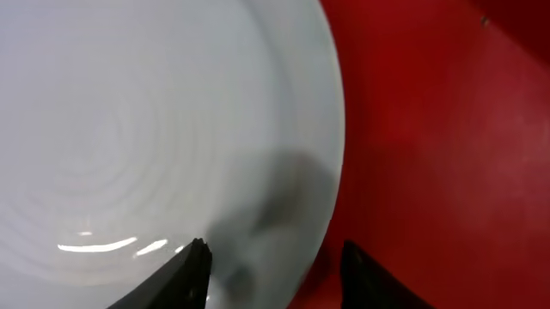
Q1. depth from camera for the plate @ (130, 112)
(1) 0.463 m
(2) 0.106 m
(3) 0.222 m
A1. (2)

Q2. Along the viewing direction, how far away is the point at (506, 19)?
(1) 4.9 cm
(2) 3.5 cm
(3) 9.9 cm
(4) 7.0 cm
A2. (3)

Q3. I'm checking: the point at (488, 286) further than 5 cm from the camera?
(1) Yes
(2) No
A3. (1)

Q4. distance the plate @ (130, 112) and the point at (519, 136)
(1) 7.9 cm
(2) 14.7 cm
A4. (2)

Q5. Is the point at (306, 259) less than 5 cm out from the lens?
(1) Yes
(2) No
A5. (2)

